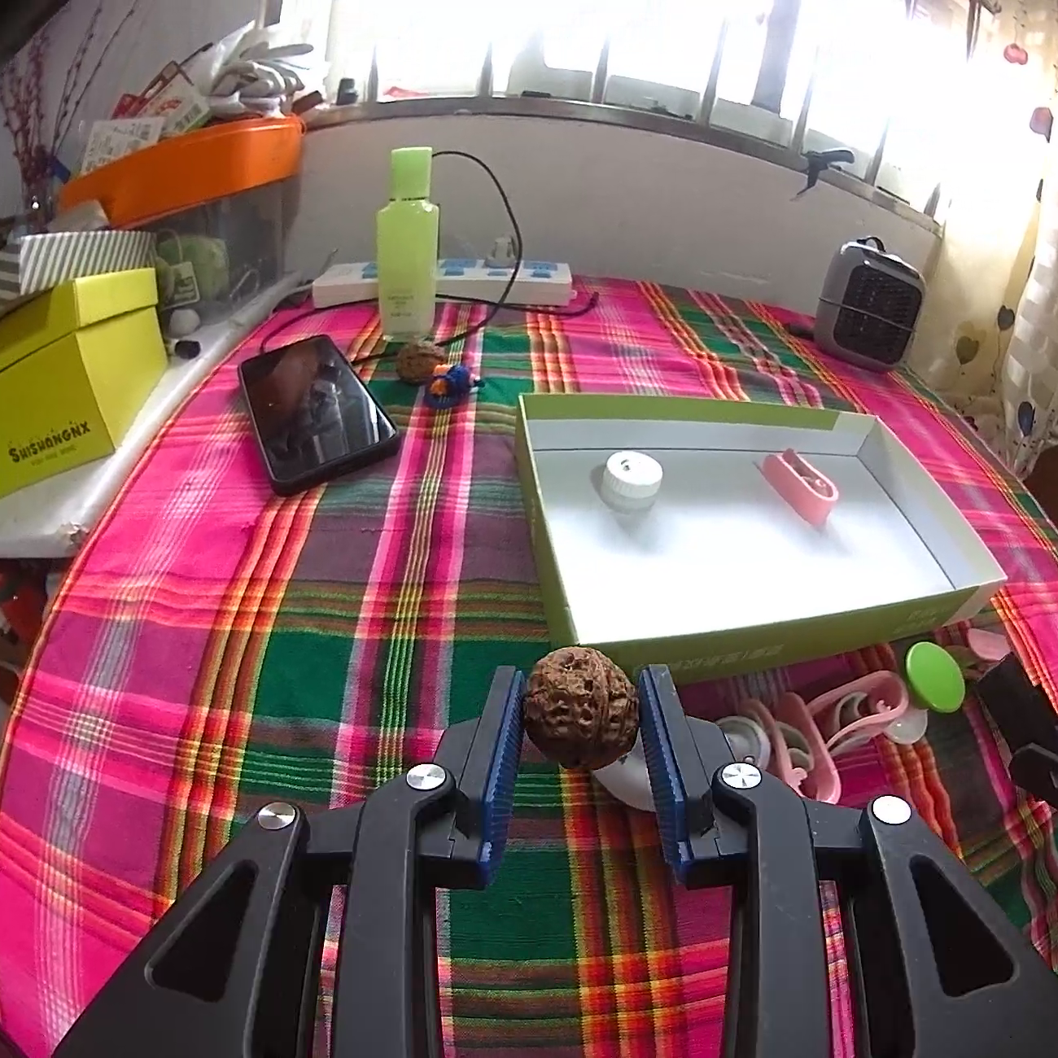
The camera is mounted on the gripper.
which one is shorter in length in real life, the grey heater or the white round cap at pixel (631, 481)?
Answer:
white round cap
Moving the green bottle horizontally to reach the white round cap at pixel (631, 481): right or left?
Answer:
right
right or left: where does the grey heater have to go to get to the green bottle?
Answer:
left
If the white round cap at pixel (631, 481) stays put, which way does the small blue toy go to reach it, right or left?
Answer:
right
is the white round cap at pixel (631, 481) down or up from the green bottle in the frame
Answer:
down
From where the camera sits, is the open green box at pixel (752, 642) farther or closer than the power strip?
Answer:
closer
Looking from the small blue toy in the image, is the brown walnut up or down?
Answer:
down
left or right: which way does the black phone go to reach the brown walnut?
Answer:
right
